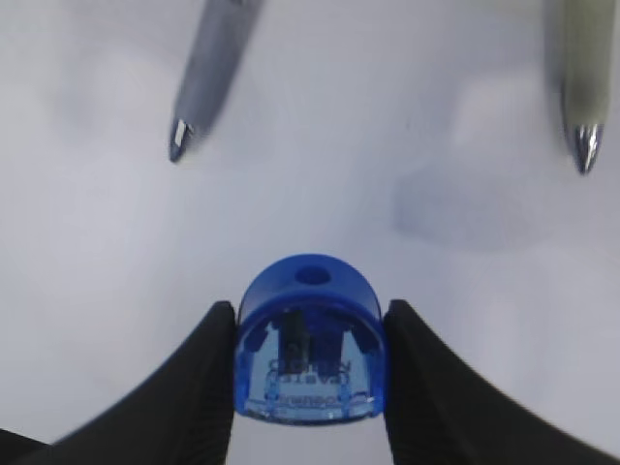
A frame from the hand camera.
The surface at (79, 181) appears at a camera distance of 176 millimetres.
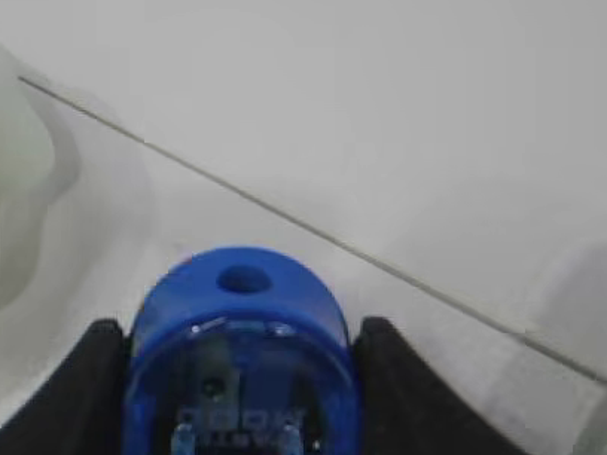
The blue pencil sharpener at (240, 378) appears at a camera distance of 105 millimetres.
